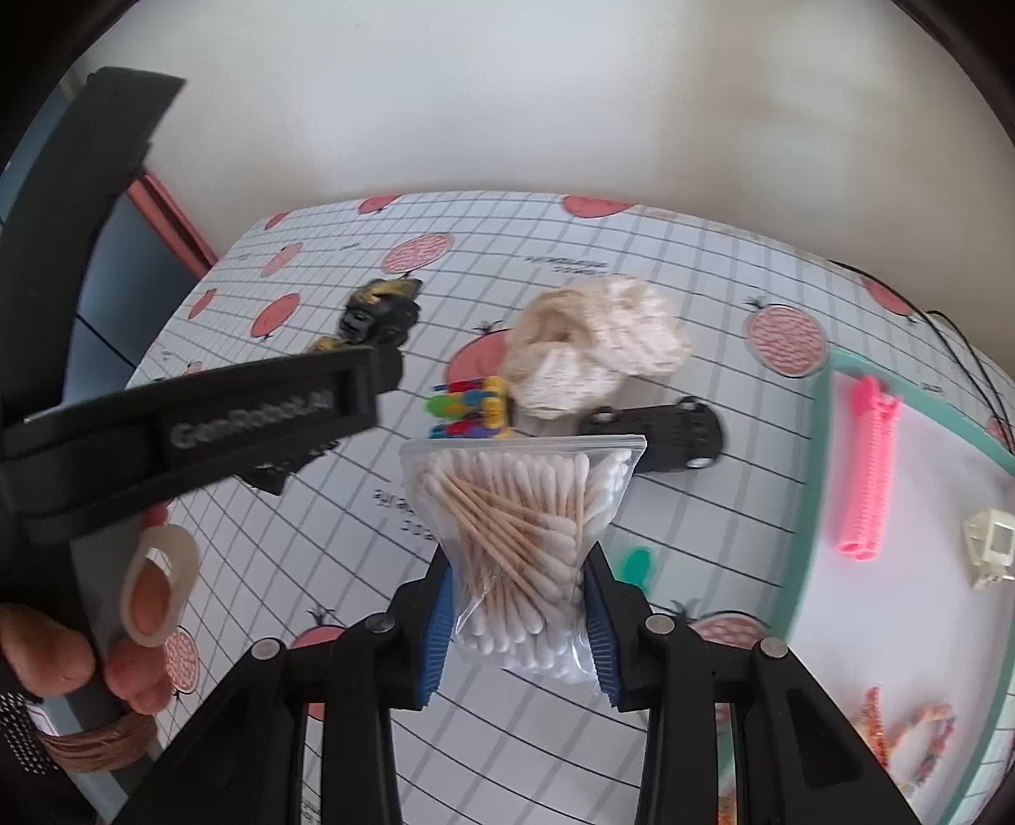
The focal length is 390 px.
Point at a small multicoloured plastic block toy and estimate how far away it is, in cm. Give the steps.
Position in the image: (474, 405)
Edge pixels: (431, 414), (508, 405)
Size in the image = √((508 - 431)² + (414 - 405)²) = 78 px
True size ≈ 4.2 cm
Distance from the camera = focal length × true size / size in the image = 390 × 4.2 / 78 = 21.0 cm
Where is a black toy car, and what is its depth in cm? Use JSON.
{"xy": [682, 433], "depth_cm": 18.1}
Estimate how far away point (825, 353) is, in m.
0.211
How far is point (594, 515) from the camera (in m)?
0.110
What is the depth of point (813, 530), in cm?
14.8
